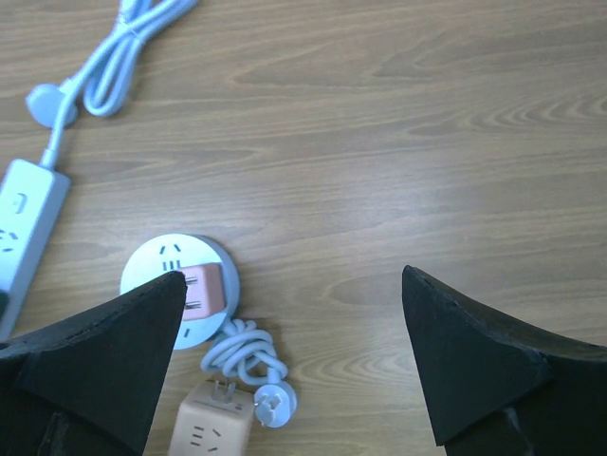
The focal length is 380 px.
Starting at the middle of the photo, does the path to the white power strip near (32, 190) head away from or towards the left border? Towards
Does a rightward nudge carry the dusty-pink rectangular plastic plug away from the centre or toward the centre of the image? Toward the centre
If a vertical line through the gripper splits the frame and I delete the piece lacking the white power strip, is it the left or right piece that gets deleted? Right
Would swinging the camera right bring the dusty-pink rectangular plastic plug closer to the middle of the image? No
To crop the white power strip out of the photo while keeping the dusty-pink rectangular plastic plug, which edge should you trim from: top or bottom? Top
